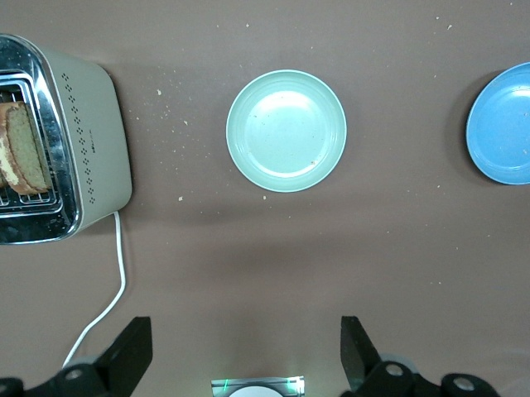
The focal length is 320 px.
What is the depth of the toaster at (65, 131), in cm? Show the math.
Real size ≈ 23.8 cm
Edges: (65, 55), (65, 237)
Apparent size = 237 − 55 = 182 px
Distance from the camera = focal length × real size / apparent size = 320 × 23.8 / 182 = 41.8 cm
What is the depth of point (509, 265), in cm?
60.9
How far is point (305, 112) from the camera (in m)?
0.54
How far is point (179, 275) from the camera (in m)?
0.61
